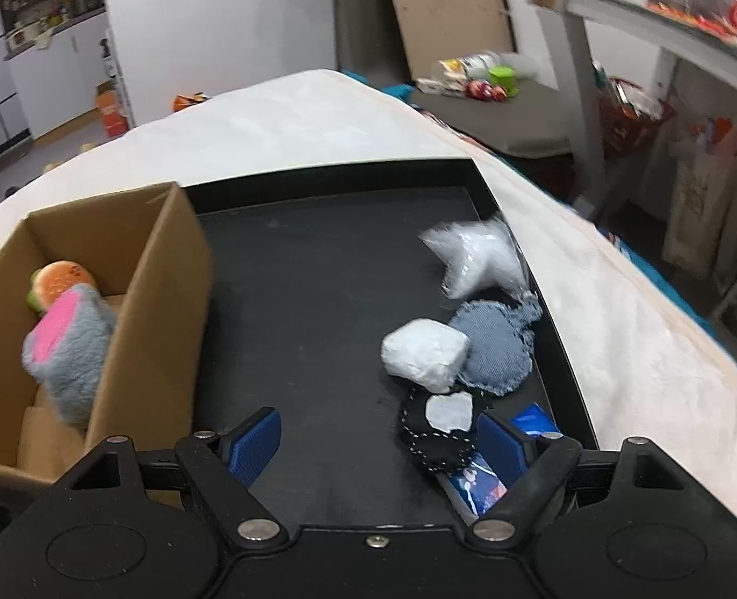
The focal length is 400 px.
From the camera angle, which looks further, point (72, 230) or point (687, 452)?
point (72, 230)

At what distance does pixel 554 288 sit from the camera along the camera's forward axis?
0.288 meters

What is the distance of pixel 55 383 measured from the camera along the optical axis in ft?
0.526

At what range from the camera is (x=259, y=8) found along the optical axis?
1.225 m

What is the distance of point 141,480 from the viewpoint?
0.220ft

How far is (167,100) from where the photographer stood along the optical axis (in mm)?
1278

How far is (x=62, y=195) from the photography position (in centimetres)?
45.1

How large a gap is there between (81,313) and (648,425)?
1.163ft

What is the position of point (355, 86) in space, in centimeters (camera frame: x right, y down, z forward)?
(-2.2, -34.4, 58.3)

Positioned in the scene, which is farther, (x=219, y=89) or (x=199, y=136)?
(x=219, y=89)

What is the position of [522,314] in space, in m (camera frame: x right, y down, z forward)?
(0.099, 0.009, 0.244)

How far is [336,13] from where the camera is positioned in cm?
140.0

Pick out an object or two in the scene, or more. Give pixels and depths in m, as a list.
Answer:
- black tray (313, 286): 0.297 m
- white plastic bag (479, 259): 0.263 m
- blue packet (479, 485): 0.182 m

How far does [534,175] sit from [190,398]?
1.741ft

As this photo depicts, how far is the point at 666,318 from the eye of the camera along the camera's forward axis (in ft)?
0.850

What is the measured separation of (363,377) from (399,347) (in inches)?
1.32

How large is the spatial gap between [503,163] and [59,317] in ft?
1.392

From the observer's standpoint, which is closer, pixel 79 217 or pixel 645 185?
pixel 79 217
